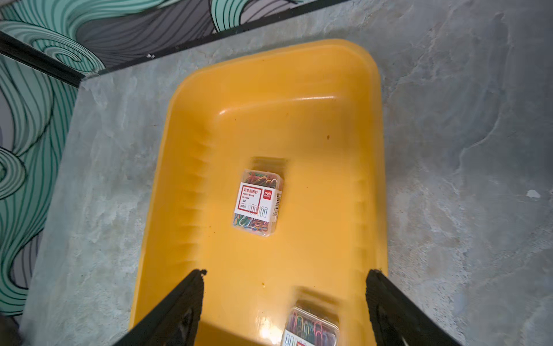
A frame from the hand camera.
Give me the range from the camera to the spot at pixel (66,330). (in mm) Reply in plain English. In camera coordinates, the spot at pixel (66,330) has a depth of 319 mm.
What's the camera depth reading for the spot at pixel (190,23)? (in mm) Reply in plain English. From where the picture was taken, the spot at pixel (190,23) is about 374 mm away.
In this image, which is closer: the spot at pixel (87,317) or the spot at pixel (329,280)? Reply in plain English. In the depth comparison of the spot at pixel (87,317) and the spot at pixel (329,280), the closer one is the spot at pixel (329,280).
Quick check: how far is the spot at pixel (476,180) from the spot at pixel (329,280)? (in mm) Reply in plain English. The spot at pixel (476,180) and the spot at pixel (329,280) sit about 172 mm from each other.
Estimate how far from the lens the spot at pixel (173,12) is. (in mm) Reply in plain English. From where the picture was taken, the spot at pixel (173,12) is about 358 mm away.
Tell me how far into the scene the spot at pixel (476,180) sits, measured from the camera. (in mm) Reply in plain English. The spot at pixel (476,180) lies at roughly 188 mm from the camera.
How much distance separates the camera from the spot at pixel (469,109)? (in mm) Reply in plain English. From the viewpoint of this photo, the spot at pixel (469,109) is 201 mm away.
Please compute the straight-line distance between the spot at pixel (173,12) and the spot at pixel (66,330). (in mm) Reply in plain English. distance from the spot at pixel (173,12) to the spot at pixel (66,330) is roughly 541 mm
